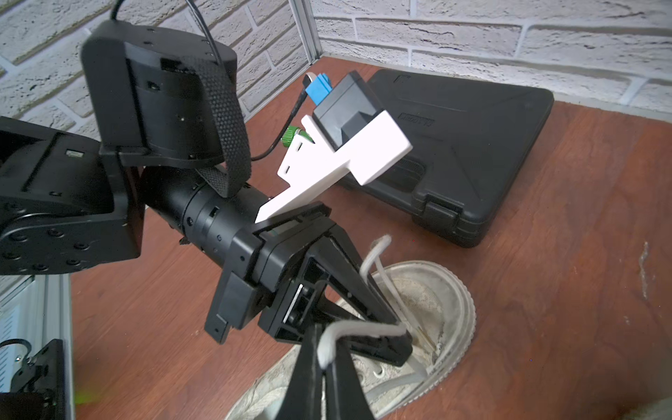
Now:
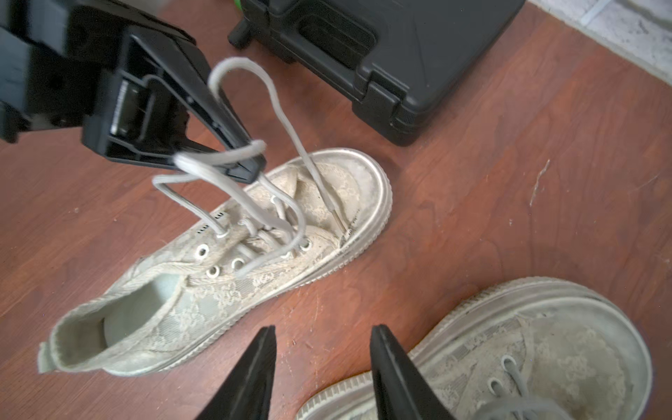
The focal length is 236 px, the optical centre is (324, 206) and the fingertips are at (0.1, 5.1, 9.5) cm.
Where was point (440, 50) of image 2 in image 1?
[483, 168]
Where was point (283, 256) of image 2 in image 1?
[380, 376]
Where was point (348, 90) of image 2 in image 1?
[407, 208]
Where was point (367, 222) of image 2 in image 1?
[455, 334]
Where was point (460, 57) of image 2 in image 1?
[504, 170]
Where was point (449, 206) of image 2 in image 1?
[541, 306]
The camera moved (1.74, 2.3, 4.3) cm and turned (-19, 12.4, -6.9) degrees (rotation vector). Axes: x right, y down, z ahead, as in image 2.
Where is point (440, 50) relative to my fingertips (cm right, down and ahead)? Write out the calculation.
Match in image 1: (483, 168)
Lens distortion: small, but non-square pixels can throw off triangulation
Depth by eye ≈ 19.2 cm
Right of the camera ≈ 9.4 cm
Down from the camera ≈ -11.9 cm
Offset = (right, down, depth) − fingertips = (9.4, -11.9, 19.2) − (0.1, 5.1, 9.5) = (9.3, -17.0, 9.7) cm
Is that point where the fingertips would close? no
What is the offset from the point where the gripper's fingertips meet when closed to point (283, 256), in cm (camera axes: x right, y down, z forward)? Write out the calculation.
Match in image 1: (380, 376)
Lens distortion: small, but non-square pixels can throw off triangulation
Depth by eye ≈ 16.8 cm
Right of the camera ≈ -2.9 cm
Down from the camera ≈ 3.3 cm
Offset = (right, down, depth) − fingertips = (-2.9, 3.3, 16.8) − (0.1, 5.1, 9.5) = (-3.0, -1.8, 7.3) cm
Is that point where the fingertips would close? no
